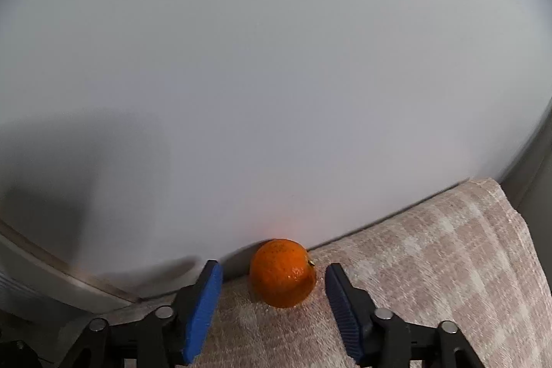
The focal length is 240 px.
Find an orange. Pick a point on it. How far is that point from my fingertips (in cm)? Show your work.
Where the fingertips would meet: at (273, 271), depth ≈ 12.9 cm
Orange: at (283, 278), depth ≈ 11.3 cm
Ahead = object depth − fingertip depth = 11.3 − 12.9 = -1.6 cm
Right of the fingertips ≈ 0.5 cm
Down from the fingertips ≈ -0.1 cm
Distance = √(ahead² + right² + down²) = √((-1.6)² + 0.5² + (-0.1)²) = 1.7 cm
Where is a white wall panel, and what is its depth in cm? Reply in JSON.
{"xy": [269, 99], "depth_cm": 6.5}
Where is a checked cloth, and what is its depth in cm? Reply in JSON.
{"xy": [442, 272], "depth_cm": 12.3}
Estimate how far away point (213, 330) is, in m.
0.126
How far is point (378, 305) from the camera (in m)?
0.121
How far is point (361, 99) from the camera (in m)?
0.074
